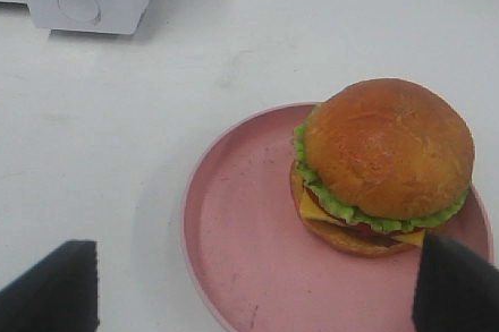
[request] Is 200 mm more than the distance from the fingertips to the pink plate at 268,303?
[reply] No.
[request] If I wanted my jaws lined up with the burger at 386,166, how far would I slide sideways? No need to be exact.
[reply] Right: 79 mm.
[request] How far should the end effector advance along its axis to be level with the burger at 386,166? No need to be exact.
[reply] 197 mm.
